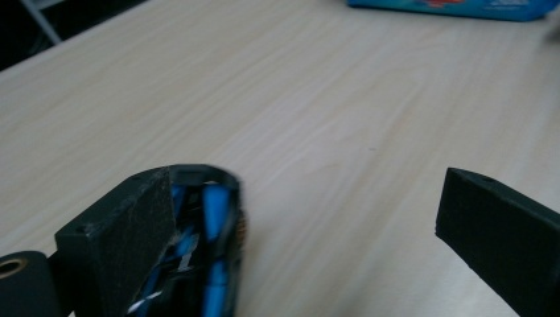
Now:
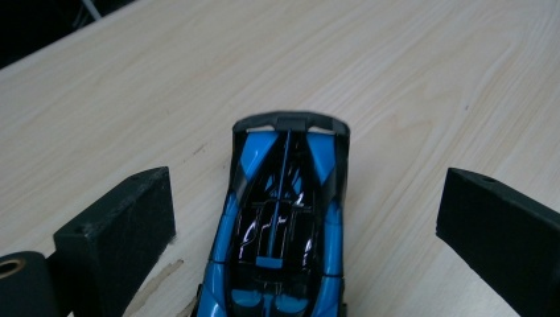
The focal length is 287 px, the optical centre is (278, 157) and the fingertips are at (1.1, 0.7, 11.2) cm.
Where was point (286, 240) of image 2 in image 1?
[158, 312]
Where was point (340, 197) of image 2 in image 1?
[228, 255]
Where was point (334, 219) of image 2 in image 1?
[221, 279]
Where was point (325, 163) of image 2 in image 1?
[217, 218]
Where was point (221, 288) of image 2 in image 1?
out of view
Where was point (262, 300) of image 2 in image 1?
out of view
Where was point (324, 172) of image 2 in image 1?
[215, 229]
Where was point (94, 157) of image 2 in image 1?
out of view
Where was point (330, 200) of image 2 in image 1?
[215, 260]
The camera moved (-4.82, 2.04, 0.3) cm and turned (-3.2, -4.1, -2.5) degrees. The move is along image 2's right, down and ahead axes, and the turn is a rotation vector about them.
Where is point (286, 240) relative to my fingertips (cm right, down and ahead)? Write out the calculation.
In image 1: (158, 312)
Lens distortion: small
With the camera's turn undone = (158, 312) rotated by (3.2, 4.1, 2.5) degrees = (178, 283)
Shift in x = 178 - 286 = -108 px
Pixels from centre = 178 - 278 = -100 px
Depth = (focal length · move right - pixels from centre · move ahead) / shift = (287 · (-4.82) - (-100) · 0.3) / (-108) = (-1383.34 - (-30)) / (-108) = -1353.34 / (-108) = 12.5 cm
Right of the camera = (x - centre x) · depth / focal length = (286 - 278) · 12.5 / 287 = 0.3 cm
Down from the camera = (y - centre y) · depth / focal length = (240 - 157) · 12.5 / 287 = 3.6 cm
From the fingertips = (right, down, depth) - fingertips = (0.3, 3.6, 12.5) - (1.1, 0.7, 11.2) = (-0.8, 2.9, 1.3) cm
Is that point where the fingertips would close? no
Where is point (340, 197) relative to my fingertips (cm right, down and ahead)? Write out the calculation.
In image 1: (228, 255)
Lens distortion: small
With the camera's turn undone = (228, 255) rotated by (3.2, 4.1, 2.5) degrees = (246, 235)
Shift in x = 246 - 340 = -94 px
Pixels from centre = 246 - 278 = -32 px
Depth = (focal length · move right - pixels from centre · move ahead) / shift = (287 · (-4.82) - (-32) · 0.3) / (-94) = (-1383.34 - (-9.6)) / (-94) = -1373.74 / (-94) = 14.6 cm
Right of the camera = (x - centre x) · depth / focal length = (340 - 278) · 14.6 / 287 = 3.2 cm
Down from the camera = (y - centre y) · depth / focal length = (197 - 157) · 14.6 / 287 = 2.0 cm
From the fingertips = (right, down, depth) - fingertips = (3.2, 2.0, 14.6) - (1.1, 0.7, 11.2) = (2.1, 1.3, 3.4) cm
Is that point where the fingertips would close? no
